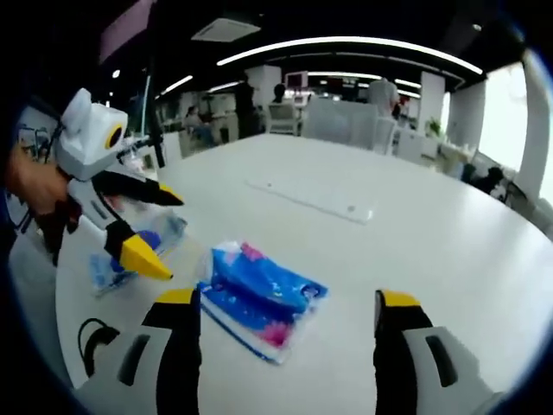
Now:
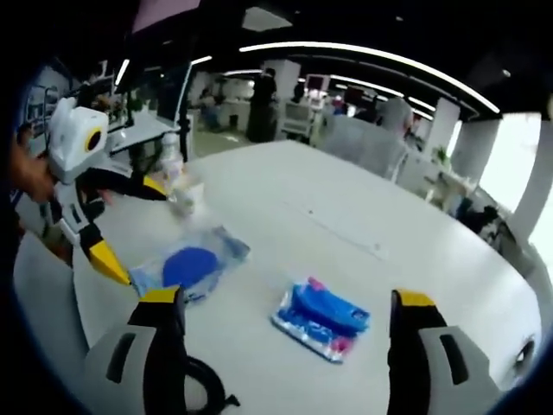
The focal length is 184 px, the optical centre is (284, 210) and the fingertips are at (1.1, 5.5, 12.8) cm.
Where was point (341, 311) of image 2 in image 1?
[284, 287]
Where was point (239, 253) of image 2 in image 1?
[178, 229]
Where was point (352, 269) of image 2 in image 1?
[312, 236]
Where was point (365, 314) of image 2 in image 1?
[322, 289]
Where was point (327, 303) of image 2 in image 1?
[263, 275]
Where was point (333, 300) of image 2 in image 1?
[274, 272]
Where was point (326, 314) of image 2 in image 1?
[258, 289]
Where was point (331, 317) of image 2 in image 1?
[265, 294]
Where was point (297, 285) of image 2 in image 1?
[220, 252]
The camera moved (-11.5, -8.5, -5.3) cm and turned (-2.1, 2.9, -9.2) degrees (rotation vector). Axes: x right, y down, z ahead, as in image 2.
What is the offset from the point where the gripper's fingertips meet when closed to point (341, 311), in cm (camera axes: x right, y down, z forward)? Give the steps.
Match in image 1: (284, 287)
Lens distortion: too large to triangulate
Depth ≈ 25.0 cm
Right of the camera ≈ 9.0 cm
Down from the camera ≈ 16.1 cm
Offset = (right, down, depth) − fingertips = (9.0, 16.1, 25.0) − (1.1, 5.5, 12.8) = (7.9, 10.6, 12.2) cm
If I closed now, would that point be between the fingertips? no
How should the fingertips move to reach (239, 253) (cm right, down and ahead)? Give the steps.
Match in image 1: (178, 229)
Lens distortion: too large to triangulate
Depth ≈ 31.7 cm
Right of the camera ≈ -8.1 cm
Down from the camera ≈ 7.8 cm
Offset = (right, down, depth) − fingertips = (-8.1, 7.8, 31.7) − (1.1, 5.5, 12.8) = (-9.2, 2.3, 18.9) cm
If I closed now, would that point be between the fingertips? no
